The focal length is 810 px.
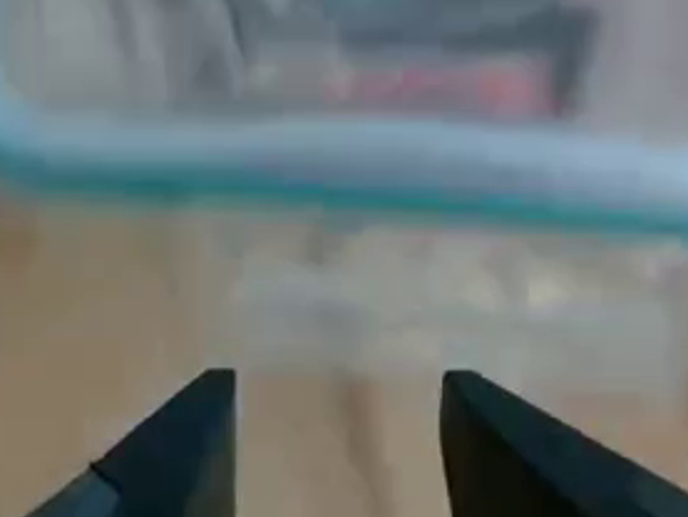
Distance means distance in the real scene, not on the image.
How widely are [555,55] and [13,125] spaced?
136mm

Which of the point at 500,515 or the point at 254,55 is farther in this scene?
the point at 254,55

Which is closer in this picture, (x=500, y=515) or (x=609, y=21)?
(x=500, y=515)

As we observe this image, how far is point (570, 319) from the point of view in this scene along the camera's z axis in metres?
0.209

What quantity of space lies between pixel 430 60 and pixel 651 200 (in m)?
0.067

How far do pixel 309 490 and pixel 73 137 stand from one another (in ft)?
0.345

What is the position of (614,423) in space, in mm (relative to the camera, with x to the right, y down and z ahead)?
(69, 43, 211)

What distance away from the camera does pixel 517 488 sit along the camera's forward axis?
0.266 ft

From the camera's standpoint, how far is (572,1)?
208mm

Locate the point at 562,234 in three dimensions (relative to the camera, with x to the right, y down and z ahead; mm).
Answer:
(55, -6, 208)

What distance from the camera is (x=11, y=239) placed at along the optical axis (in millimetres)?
190

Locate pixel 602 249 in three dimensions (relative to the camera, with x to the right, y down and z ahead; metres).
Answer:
(0.065, -0.002, 0.210)

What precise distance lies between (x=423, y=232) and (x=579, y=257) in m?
0.041

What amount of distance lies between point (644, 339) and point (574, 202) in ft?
0.130

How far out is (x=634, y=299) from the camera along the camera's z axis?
8.31 inches

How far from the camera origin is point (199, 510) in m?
0.074

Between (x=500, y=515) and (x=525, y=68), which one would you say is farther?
(x=525, y=68)

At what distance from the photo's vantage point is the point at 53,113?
191 mm

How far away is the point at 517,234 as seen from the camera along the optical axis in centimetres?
20.7

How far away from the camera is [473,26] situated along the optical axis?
20.5 centimetres

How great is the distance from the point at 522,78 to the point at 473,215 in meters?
0.037
